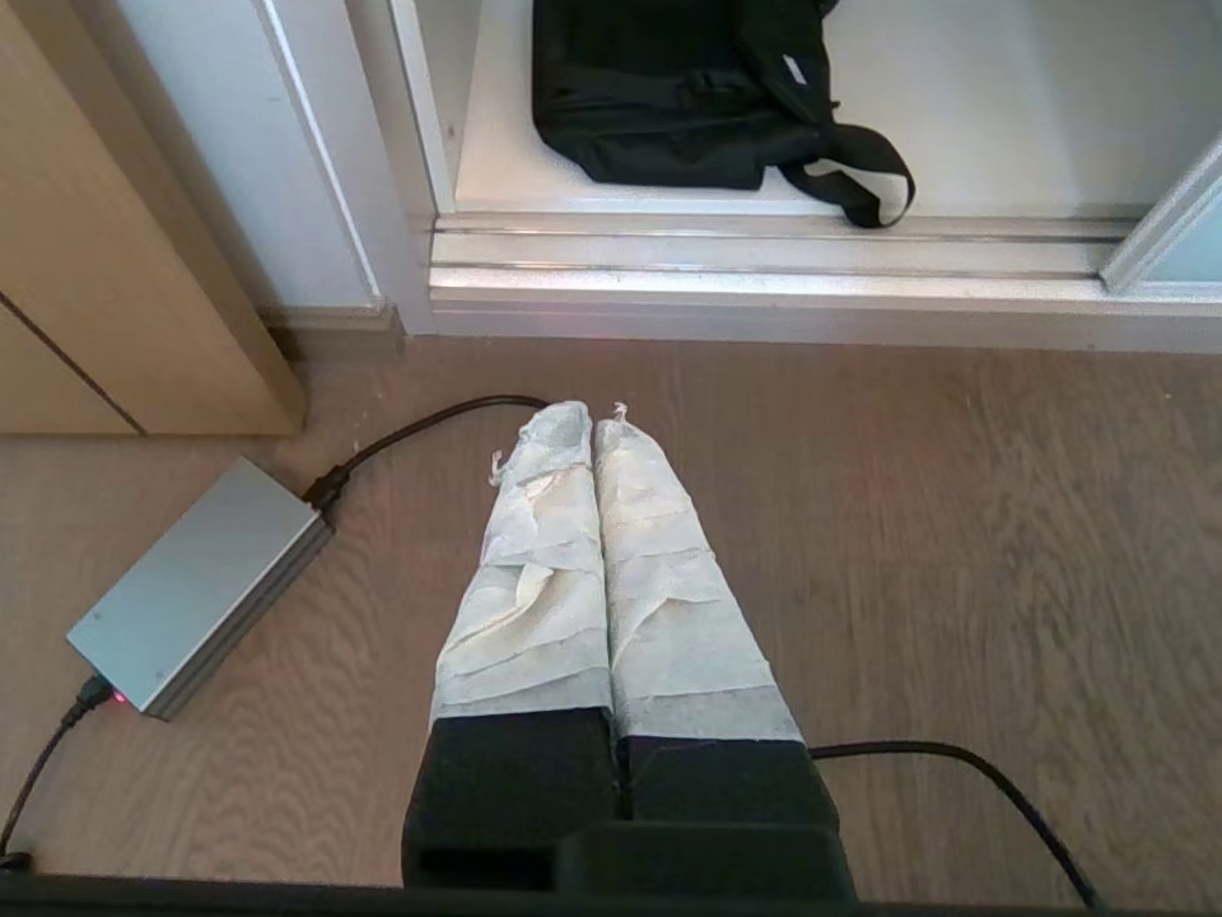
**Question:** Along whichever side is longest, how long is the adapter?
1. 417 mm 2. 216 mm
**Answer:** 2. 216 mm

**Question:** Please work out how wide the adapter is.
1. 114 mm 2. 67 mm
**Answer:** 1. 114 mm

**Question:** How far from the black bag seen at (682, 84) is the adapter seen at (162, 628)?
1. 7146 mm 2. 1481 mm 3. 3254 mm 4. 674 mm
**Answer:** 4. 674 mm

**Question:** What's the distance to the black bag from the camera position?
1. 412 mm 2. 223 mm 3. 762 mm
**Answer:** 3. 762 mm

